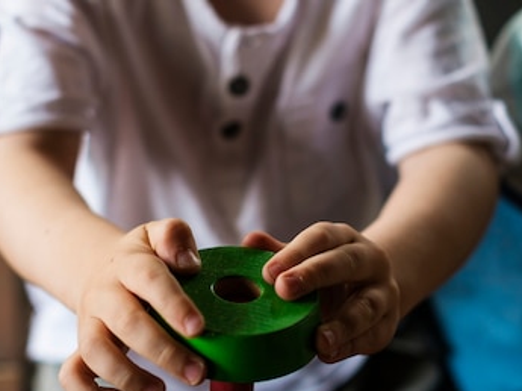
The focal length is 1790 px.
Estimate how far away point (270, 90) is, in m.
0.982
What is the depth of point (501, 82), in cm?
103.3
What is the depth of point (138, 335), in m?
0.703
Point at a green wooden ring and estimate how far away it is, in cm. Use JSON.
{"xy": [247, 319], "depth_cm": 69.2}
